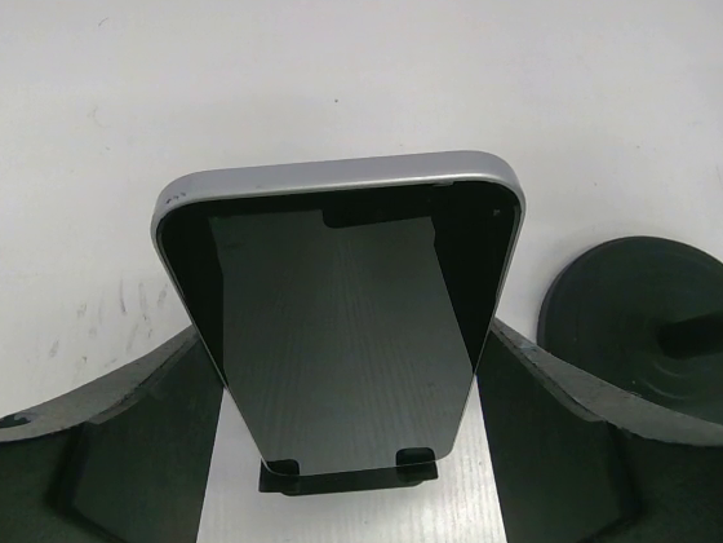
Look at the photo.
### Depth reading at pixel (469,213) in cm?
Depth: 9.1 cm.

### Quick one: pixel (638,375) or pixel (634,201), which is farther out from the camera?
That would be pixel (634,201).

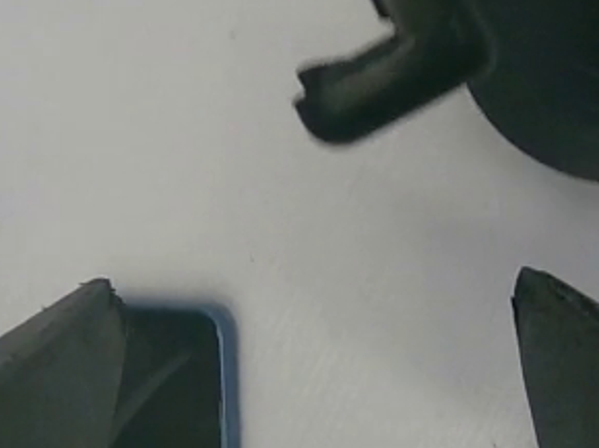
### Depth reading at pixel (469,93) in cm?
Depth: 27.3 cm.

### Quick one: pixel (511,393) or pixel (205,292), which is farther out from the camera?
That would be pixel (205,292).

